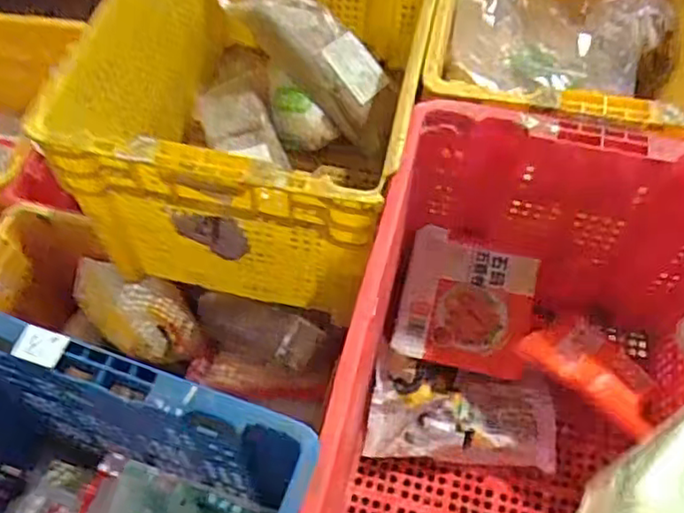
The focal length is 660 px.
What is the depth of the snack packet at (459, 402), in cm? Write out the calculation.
Edges: (369, 401), (556, 429)
Real size: about 23.3 cm
Apparent size = sqrt((556 - 369)^2 + (429 - 401)^2) = 189 px
Depth = focal length * real size / apparent size = 660 * 23.3 / 189 = 81.4 cm
